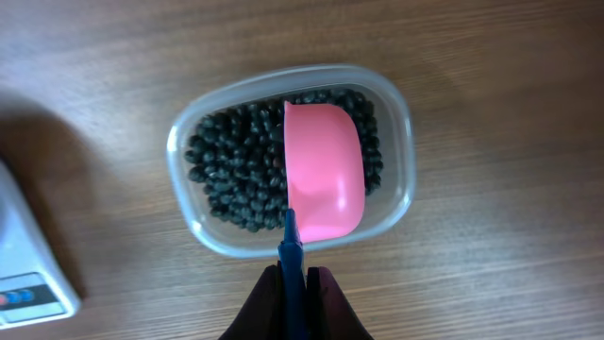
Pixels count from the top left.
Of the black beads seen at [236, 170] and the scale seen at [27, 274], the lower depth value goes to the black beads.
Of the spot at pixel [141, 75] and the spot at pixel [56, 296], the lower depth value goes to the spot at pixel [141, 75].
Of the spot at pixel [590, 144] and the spot at pixel [201, 229], the lower depth value goes to the spot at pixel [201, 229].
Of the spot at pixel [429, 281] and the spot at pixel [122, 108], the lower depth value goes to the spot at pixel [122, 108].
As the crow flies, the black beads seen at [236, 170] to the scale seen at [27, 274] is 24.6 centimetres.
The distance of the spot at pixel [590, 144] from the spot at pixel [201, 229] is about 33.6 centimetres.
